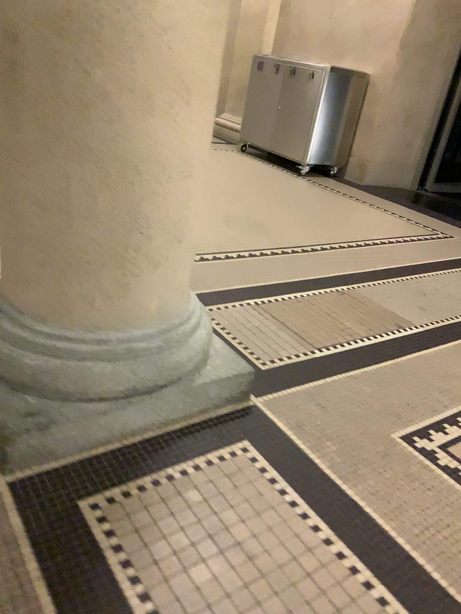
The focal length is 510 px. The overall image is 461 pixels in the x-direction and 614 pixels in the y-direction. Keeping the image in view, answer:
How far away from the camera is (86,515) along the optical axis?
1.10 metres

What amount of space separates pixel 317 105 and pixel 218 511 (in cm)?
443

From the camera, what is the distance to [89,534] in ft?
3.48

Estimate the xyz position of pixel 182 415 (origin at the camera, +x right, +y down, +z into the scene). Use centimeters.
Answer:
(-13, 32, 142)

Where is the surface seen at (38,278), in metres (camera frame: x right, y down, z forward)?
(-0.46, -0.05, 1.24)

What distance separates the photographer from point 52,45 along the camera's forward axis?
1.02 meters

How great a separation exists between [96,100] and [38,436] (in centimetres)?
76

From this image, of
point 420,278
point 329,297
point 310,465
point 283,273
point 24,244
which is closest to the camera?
point 24,244

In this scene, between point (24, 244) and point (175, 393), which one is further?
point (175, 393)

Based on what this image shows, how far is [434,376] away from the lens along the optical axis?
1910 millimetres

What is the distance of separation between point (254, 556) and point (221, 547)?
0.07 meters

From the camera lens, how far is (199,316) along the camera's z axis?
1.55 metres

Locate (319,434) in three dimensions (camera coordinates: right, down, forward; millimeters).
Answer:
(261, 389, 1486)

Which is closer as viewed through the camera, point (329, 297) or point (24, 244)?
point (24, 244)

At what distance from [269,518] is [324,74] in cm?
457

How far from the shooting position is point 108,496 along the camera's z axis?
116 cm

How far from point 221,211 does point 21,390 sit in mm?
2405

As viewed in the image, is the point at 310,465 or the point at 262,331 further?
the point at 262,331

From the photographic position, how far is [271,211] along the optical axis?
3680 mm

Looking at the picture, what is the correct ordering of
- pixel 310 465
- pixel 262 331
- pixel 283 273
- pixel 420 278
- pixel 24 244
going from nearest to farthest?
pixel 24 244 → pixel 310 465 → pixel 262 331 → pixel 283 273 → pixel 420 278

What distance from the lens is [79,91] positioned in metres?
1.05

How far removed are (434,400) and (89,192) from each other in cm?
133

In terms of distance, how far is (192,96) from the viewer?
113 cm
